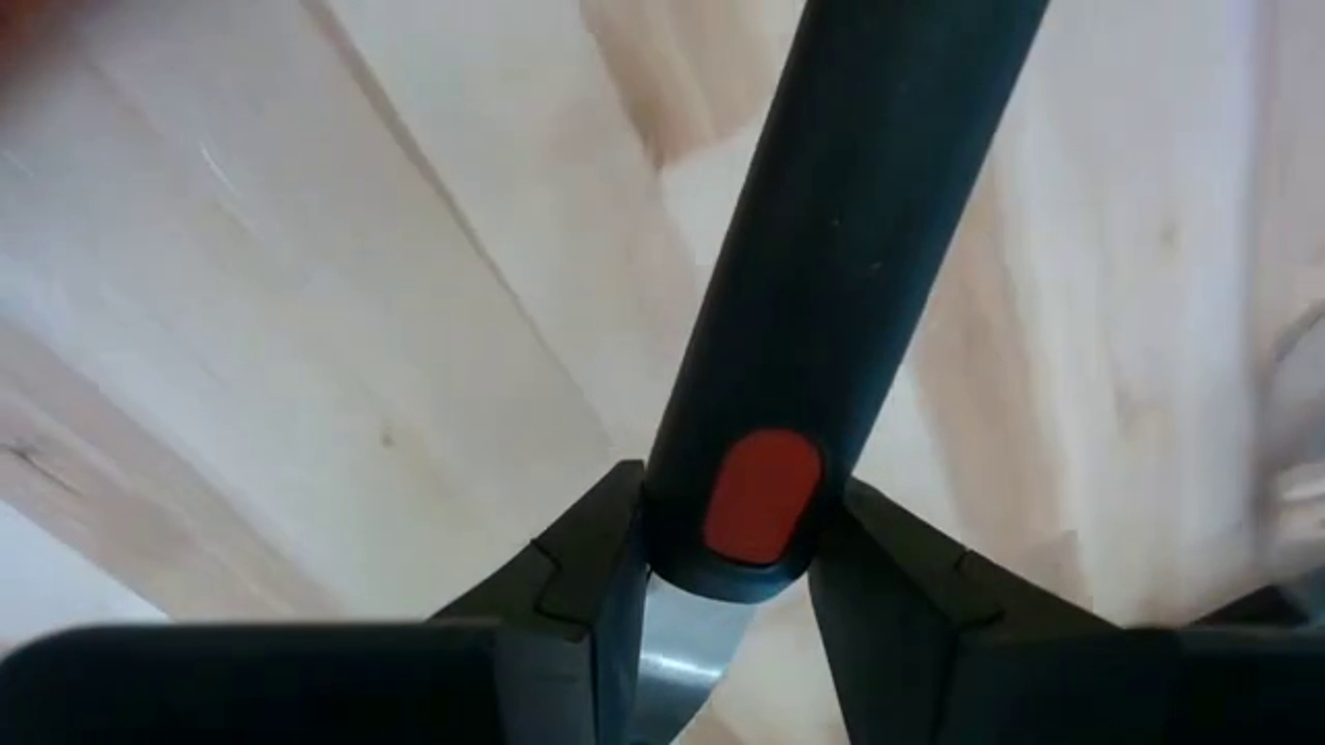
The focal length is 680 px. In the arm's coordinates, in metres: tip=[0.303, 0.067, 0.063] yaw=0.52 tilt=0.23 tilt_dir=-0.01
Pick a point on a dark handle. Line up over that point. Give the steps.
Dark handle: at (849, 272)
Spot straight below the gripper: (728, 489)
Error right in the image ≈ 0.007 m
Error up in the image ≈ 0.042 m
Image right, in the arm's axes = (cos(yaw), sin(yaw)) = (cos(0.52), sin(0.52)) = (0.868, 0.497)
Image up, in the arm's axes = (-sin(yaw), cos(yaw)) = (-0.497, 0.868)
Move = error right × image right + error up × image up = 0.007 × (0.868, 0.497) + 0.042 × (-0.497, 0.868) = (-0.015, 0.040) m
Target = tip + move = (0.303, 0.067) + (-0.015, 0.040) = (0.288, 0.107) m
Length of the move = √((-0.015)² + 0.040²) = 0.043 m
Lined up before the move (within 0.02 m)? 0.043 ≥ 0.02, so no
